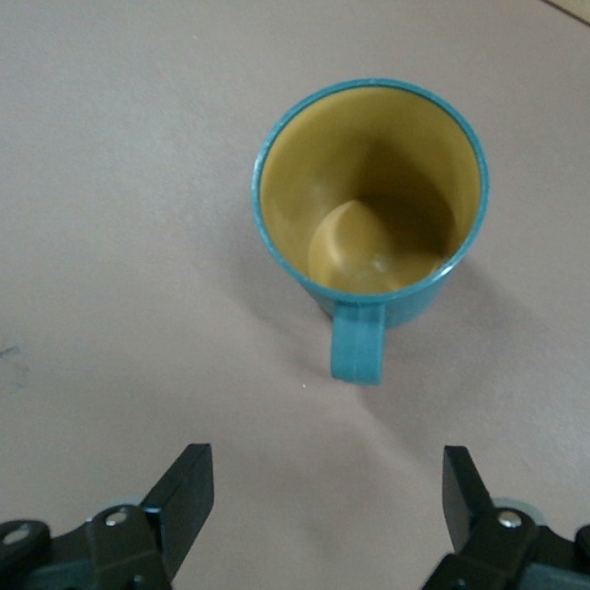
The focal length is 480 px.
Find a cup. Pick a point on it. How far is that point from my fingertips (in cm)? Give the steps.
Where the fingertips would meet: at (326, 480), depth ≈ 16.4 cm
Cup: at (370, 181), depth ≈ 24.6 cm
Forward = object depth - fingertip depth = 24.6 - 16.4 = 8.2 cm
Right of the fingertips ≈ 1.7 cm
Down from the fingertips ≈ -12.4 cm
Distance = √(forward² + right² + down²) = √(8.2² + 1.7² + (-12.4)²) = 15.0 cm
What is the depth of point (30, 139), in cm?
28.8
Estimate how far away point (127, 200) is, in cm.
27.5
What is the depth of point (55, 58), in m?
0.30
